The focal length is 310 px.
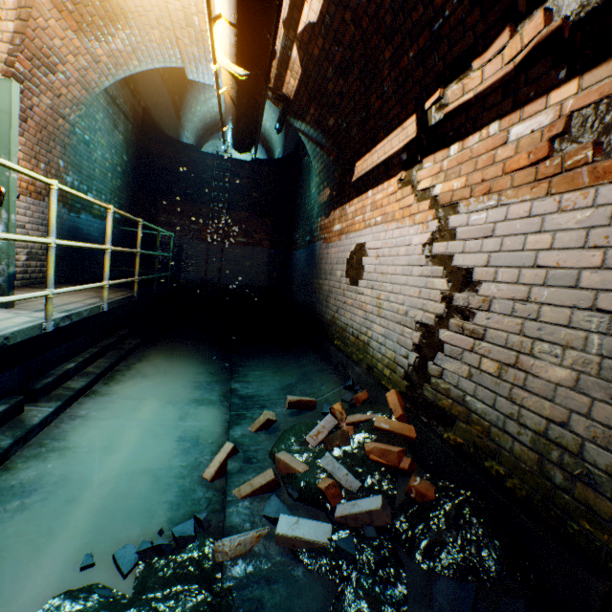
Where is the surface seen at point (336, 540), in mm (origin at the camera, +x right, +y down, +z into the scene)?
(160, 1248, 1627)

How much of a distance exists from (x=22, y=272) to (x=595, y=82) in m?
6.30

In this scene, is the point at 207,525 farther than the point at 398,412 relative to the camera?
No

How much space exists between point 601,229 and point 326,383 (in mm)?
2959

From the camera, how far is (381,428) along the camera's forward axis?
239 centimetres

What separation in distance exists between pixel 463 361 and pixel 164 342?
5530 mm

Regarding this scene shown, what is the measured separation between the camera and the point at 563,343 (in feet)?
4.79

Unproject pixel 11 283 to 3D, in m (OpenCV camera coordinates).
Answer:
(-2.90, -0.22, 3.02)

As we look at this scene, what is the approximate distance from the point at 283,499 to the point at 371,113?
387cm

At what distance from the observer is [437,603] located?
1381 mm

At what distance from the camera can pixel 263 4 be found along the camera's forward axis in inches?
87.6

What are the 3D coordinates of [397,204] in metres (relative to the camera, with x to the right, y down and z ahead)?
(0.93, -1.03, 3.11)

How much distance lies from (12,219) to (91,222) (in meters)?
3.91

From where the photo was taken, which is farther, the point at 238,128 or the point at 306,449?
the point at 238,128

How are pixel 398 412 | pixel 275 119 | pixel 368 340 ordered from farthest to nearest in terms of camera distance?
pixel 275 119
pixel 368 340
pixel 398 412

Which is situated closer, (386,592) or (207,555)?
(386,592)

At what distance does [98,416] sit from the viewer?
10.3 ft

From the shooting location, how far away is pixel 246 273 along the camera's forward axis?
10.3 meters

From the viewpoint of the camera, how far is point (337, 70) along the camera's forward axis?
144 inches

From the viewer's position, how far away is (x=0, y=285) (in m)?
2.98

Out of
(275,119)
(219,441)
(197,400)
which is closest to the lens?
(219,441)

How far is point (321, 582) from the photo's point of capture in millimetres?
1577

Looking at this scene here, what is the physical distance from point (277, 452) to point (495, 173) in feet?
8.51
